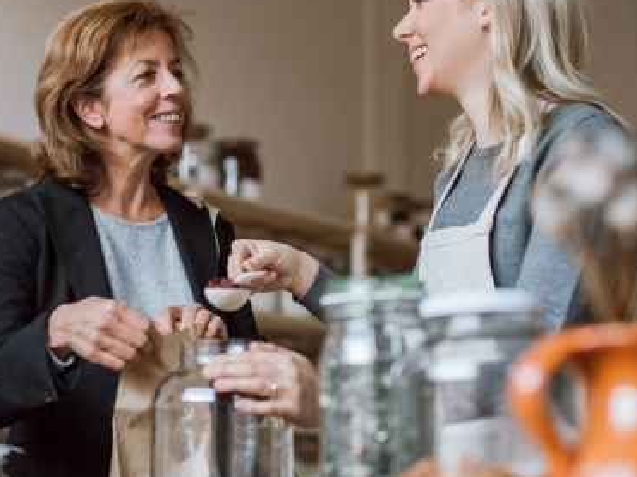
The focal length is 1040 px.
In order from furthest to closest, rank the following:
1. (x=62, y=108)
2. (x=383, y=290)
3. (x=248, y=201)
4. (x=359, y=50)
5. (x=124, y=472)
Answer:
(x=359, y=50) > (x=248, y=201) > (x=62, y=108) > (x=124, y=472) > (x=383, y=290)

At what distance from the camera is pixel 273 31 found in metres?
4.30

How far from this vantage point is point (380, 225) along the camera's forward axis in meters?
4.19

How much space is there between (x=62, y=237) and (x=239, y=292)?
1.54 ft

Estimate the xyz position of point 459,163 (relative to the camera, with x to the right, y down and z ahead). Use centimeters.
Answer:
(22, -11, 161)

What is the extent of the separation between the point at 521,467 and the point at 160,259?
1.14 metres

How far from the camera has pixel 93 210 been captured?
181 cm

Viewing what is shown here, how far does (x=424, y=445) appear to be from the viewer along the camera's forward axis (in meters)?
0.78

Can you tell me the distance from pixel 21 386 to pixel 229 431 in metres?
0.39

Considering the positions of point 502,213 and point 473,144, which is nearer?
point 502,213

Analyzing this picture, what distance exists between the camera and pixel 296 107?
438 cm

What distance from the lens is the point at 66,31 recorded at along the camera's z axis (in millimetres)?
1876

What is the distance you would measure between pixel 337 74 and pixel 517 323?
3.96 meters

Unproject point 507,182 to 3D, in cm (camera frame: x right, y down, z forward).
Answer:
(24, -7, 133)

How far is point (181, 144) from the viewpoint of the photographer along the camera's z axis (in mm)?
1914

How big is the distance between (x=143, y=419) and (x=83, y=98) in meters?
0.90

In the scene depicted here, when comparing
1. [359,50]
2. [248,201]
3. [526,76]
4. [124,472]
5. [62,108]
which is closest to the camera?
[124,472]

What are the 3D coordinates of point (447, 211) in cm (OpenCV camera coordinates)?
(19, -4, 152)

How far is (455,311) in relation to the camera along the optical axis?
0.74m

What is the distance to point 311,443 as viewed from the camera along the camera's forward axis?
3894 mm

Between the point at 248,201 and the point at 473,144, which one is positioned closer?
the point at 473,144

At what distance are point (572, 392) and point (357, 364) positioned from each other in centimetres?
18

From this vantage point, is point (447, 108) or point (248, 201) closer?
point (248, 201)
